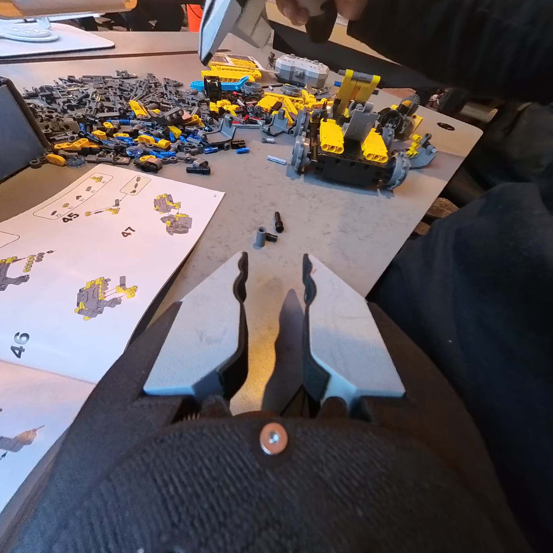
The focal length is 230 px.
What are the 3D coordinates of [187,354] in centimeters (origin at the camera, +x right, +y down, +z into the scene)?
(-2.8, 2.4, 7.2)

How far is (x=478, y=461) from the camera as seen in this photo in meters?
0.050

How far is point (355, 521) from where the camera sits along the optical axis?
0.130ft

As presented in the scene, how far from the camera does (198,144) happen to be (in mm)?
270

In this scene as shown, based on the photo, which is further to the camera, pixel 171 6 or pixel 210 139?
pixel 171 6

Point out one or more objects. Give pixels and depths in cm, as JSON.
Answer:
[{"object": "worktop", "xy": [329, 209], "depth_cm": 24.0}]

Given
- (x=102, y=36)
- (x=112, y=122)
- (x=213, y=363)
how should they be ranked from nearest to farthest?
(x=213, y=363) → (x=112, y=122) → (x=102, y=36)

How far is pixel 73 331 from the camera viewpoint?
0.122 meters

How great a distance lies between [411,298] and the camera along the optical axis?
164mm

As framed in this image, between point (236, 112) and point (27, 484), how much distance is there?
1.340ft

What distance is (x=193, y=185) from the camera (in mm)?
231

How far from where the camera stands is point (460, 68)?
0.262m

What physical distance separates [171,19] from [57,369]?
2.659 m

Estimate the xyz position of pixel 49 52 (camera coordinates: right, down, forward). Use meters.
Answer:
(-0.370, -0.366, 0.378)

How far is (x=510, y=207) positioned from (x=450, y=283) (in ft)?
0.217

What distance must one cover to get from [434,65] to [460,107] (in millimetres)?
381

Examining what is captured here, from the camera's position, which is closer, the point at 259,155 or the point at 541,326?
the point at 541,326

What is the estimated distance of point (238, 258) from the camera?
0.122m
